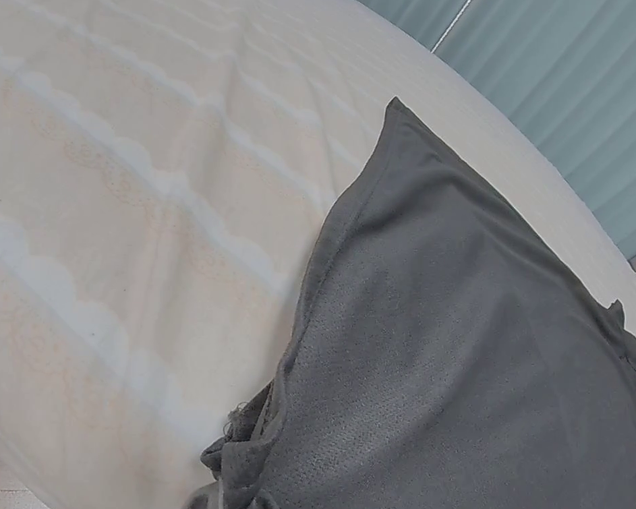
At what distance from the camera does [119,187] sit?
5.70 inches

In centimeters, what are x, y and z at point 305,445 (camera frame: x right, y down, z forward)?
(-0.2, 6.9, 11.6)

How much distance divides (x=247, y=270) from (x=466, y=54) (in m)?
1.652

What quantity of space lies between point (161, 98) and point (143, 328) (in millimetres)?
159

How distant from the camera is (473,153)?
51.1 centimetres

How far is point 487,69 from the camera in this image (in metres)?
1.398

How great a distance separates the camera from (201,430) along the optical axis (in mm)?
106

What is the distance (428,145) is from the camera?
1.183 ft

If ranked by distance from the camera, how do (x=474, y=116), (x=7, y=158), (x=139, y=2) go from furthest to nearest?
(x=474, y=116) → (x=139, y=2) → (x=7, y=158)

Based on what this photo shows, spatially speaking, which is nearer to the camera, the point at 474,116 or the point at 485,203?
the point at 485,203

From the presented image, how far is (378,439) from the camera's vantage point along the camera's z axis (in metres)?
0.133

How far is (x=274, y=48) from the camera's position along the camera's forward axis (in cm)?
36.0

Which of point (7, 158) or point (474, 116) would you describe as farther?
point (474, 116)

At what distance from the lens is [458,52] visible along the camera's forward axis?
140.6 centimetres

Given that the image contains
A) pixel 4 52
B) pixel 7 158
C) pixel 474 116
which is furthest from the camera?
pixel 474 116

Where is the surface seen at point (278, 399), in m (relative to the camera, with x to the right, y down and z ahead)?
(-0.012, 0.050, 0.113)

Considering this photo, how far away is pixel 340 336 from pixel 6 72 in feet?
0.804

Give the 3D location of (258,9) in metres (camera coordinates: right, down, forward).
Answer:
(-0.065, -0.352, 0.452)

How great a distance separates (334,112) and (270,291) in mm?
222

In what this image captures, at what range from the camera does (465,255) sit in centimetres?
26.1

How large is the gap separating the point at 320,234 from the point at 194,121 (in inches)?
4.07

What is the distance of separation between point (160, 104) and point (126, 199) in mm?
88

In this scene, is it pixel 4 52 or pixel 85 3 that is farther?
pixel 85 3
